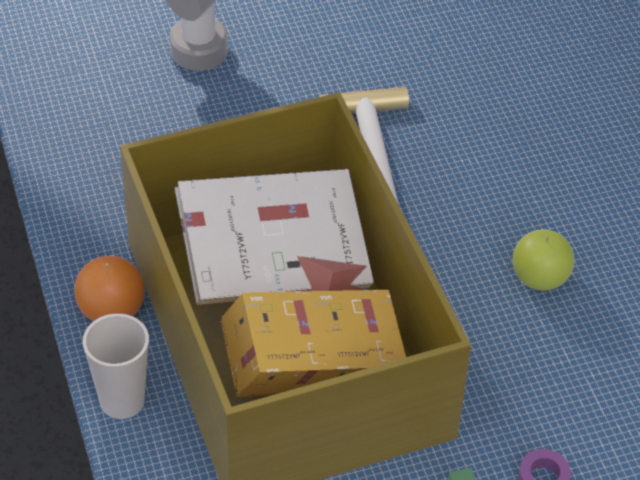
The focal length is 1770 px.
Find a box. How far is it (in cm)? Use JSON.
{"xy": [307, 337], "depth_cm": 183.3}
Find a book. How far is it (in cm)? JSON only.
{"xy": [268, 231], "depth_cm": 193.2}
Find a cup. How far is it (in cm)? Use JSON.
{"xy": [118, 348], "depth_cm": 191.8}
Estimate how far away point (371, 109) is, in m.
2.209
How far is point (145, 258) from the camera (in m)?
1.991
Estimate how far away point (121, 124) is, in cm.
221.6
